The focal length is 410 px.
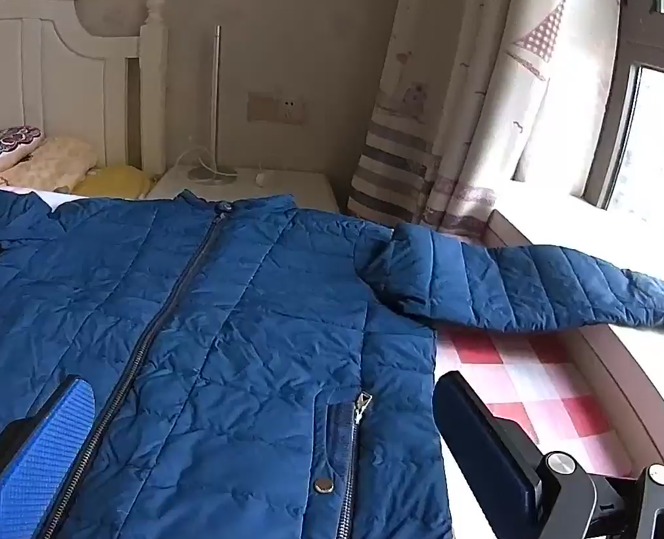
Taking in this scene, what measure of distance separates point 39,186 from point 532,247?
1072 mm

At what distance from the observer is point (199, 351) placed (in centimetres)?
32.0

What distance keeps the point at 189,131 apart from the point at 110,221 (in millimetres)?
765

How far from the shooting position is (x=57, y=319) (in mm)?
310

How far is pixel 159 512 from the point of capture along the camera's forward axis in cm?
18.8

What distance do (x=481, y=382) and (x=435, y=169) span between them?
539mm

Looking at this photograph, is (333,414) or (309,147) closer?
(333,414)

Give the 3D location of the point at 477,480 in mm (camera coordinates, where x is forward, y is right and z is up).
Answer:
(82, 36, -49)

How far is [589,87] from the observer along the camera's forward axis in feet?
2.470

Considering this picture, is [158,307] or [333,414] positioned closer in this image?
[333,414]

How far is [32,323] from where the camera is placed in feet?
0.966

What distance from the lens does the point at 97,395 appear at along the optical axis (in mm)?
260

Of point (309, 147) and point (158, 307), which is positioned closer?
point (158, 307)

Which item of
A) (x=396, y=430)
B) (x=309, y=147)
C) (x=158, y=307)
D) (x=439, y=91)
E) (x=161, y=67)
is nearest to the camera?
(x=396, y=430)

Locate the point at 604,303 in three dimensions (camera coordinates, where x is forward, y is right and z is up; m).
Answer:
(0.391, 0.319, -0.039)

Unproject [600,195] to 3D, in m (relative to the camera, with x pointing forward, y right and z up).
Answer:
(0.838, 0.680, 0.176)

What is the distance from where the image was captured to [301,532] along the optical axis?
208 mm

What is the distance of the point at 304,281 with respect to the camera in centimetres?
45.0

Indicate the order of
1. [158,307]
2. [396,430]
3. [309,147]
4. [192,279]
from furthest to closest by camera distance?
1. [309,147]
2. [192,279]
3. [158,307]
4. [396,430]

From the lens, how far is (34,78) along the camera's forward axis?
925 millimetres

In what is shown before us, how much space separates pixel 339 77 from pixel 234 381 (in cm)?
108.5

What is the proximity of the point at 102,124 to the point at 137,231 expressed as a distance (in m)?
0.827

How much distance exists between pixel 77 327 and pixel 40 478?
29.9 cm
